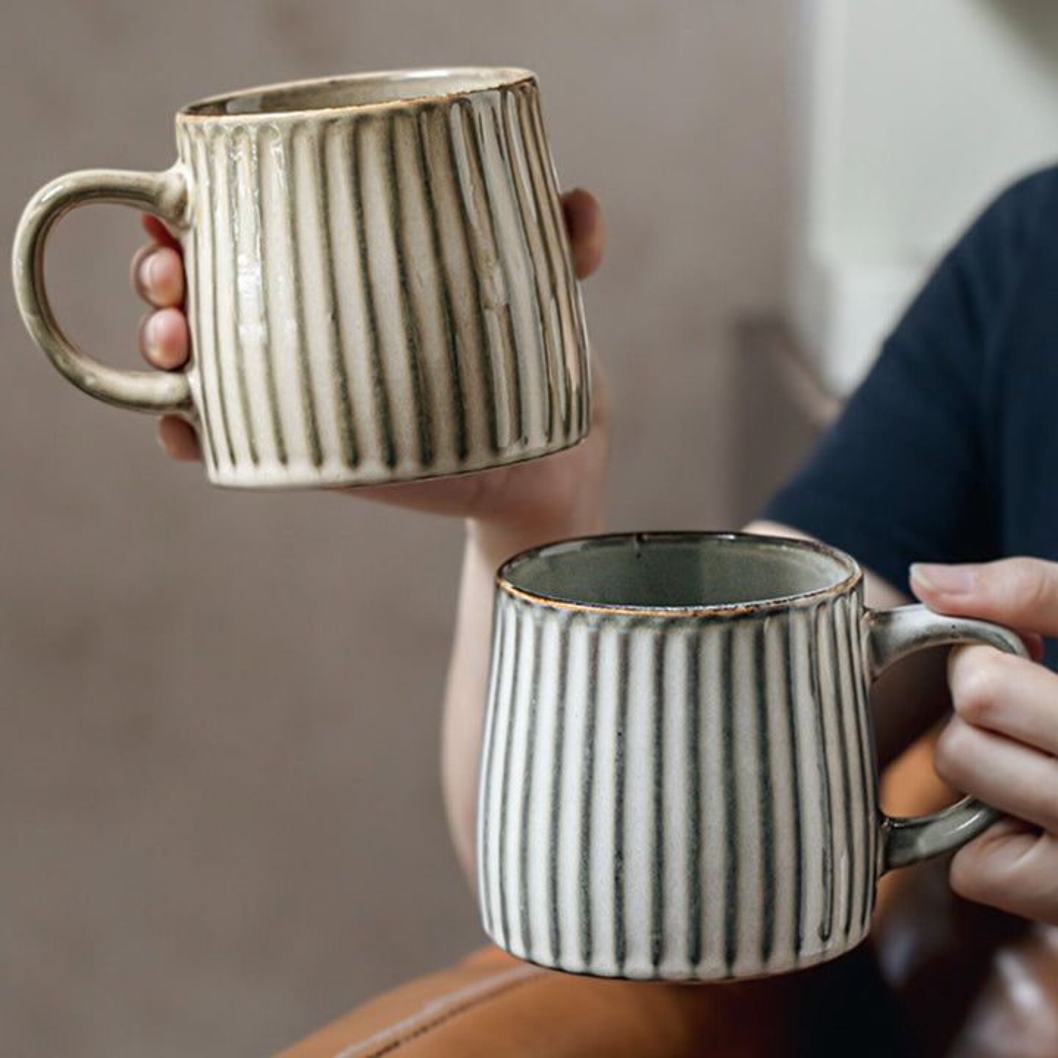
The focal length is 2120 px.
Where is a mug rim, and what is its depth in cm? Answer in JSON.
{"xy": [681, 610], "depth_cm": 43.7}
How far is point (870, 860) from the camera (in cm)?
46.2
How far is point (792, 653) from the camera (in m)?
0.443
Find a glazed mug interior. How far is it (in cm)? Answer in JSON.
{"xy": [679, 572], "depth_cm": 50.2}
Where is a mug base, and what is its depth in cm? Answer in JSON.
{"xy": [365, 470], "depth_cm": 47.8}
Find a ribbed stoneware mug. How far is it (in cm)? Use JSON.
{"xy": [353, 281], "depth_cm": 46.9}
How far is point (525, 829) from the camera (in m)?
0.455
